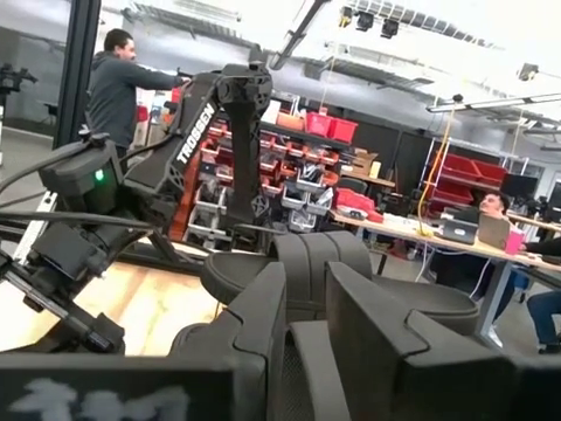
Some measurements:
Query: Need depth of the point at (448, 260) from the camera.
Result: Roughly 274.5 cm.
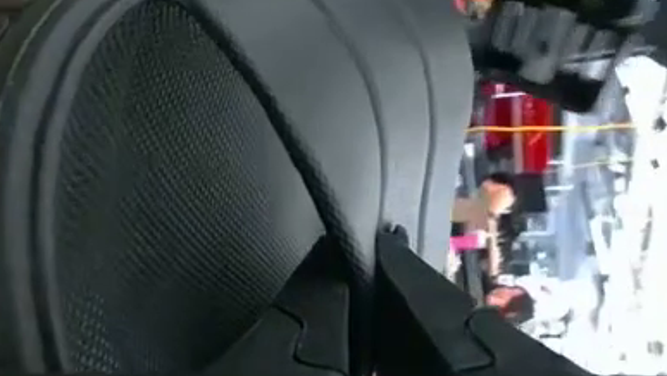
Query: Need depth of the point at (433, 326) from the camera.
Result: Roughly 6.9 cm.
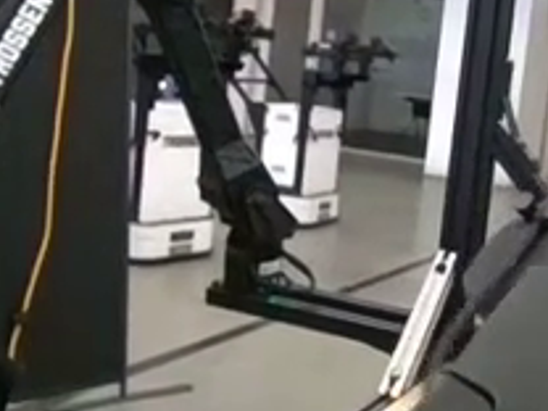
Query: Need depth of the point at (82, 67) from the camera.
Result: Roughly 265.1 cm.
